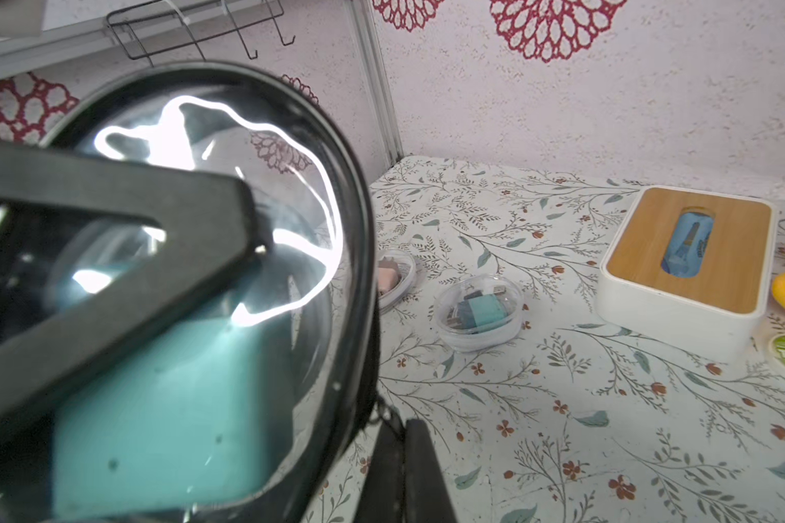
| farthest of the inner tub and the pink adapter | the pink adapter |
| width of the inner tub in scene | 11 centimeters |
